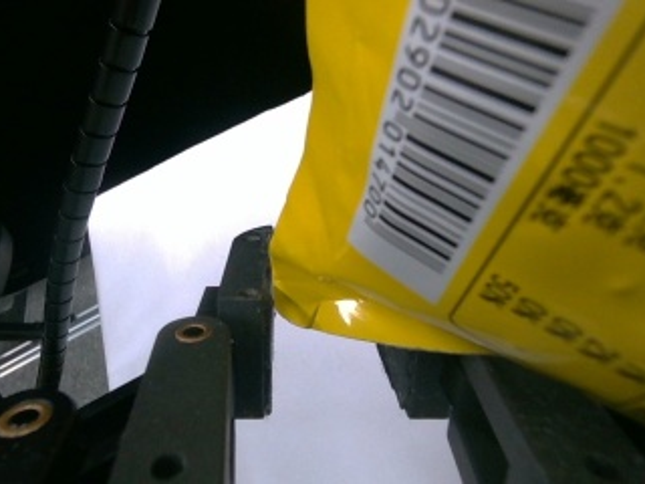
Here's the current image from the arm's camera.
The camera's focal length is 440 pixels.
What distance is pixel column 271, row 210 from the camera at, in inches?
12.1 in, roughly.
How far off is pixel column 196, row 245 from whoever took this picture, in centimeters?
About 30.3 cm from the camera.
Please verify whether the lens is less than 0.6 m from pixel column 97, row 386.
nope
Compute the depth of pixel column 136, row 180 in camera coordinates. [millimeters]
Maybe 378 mm.
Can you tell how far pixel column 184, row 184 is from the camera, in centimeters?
35.6 cm, roughly.
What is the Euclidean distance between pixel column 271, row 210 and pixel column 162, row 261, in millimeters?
Best guess: 85 mm.
